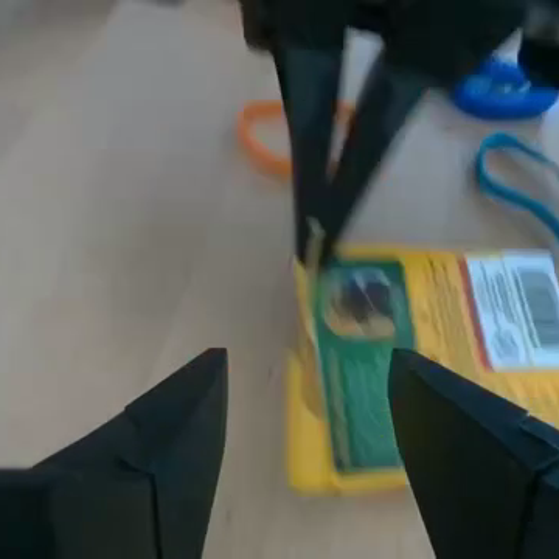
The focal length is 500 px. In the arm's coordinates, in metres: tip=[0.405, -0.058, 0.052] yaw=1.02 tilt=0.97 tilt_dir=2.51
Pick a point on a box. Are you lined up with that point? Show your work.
Box: at (468, 308)
Where the gripper would land, going straight down: (272, 450)
Offset right in the picture ≈ 0.059 m
Offset up in the picture ≈ 0.037 m
Picture right, in the arm's axes = (cos(yaw), sin(yaw)) = (cos(1.02), sin(1.02)) = (0.523, 0.852)
Picture up, in the arm's axes = (-sin(yaw), cos(yaw)) = (-0.852, 0.523)
Move = offset right · picture right + offset up · picture up = 0.059 · (0.523, 0.852) + 0.037 · (-0.852, 0.523) = (-0.001, 0.070) m
Goal = tip + move = (0.405, -0.058) + (-0.001, 0.070) = (0.404, 0.012) m
Distance to move = √((-0.001)² + 0.070²) = 0.070 m
Lined up (within 0.02 m)? 0.070 ≥ 0.02, so no
